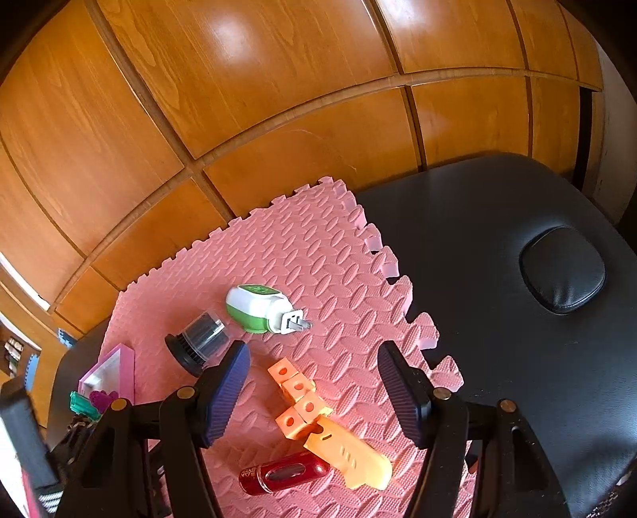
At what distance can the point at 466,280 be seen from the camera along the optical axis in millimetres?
211

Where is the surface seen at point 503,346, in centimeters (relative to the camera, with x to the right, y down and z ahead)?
(17.0, 6.0, 16.5)

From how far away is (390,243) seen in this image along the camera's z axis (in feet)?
0.89

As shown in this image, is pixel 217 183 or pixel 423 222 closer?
pixel 423 222

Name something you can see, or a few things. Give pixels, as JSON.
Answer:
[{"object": "orange block chain", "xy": [299, 398]}]

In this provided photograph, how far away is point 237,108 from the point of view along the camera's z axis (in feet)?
0.97

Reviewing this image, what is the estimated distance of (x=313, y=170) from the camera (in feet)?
1.31

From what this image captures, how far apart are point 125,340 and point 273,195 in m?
0.39

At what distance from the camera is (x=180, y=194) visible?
377 millimetres

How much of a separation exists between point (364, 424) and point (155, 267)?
520 mm

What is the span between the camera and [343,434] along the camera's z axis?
0.455 ft

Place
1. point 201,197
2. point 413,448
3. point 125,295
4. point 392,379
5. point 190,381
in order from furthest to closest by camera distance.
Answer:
1. point 125,295
2. point 201,197
3. point 190,381
4. point 413,448
5. point 392,379

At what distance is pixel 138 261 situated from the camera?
450 mm

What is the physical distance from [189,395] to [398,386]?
0.08 m

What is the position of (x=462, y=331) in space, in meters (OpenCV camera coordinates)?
(0.127, 0.045, 0.178)

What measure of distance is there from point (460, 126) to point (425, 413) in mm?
512

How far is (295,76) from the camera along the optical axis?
27.6cm

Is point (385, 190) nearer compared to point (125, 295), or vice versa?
point (385, 190)
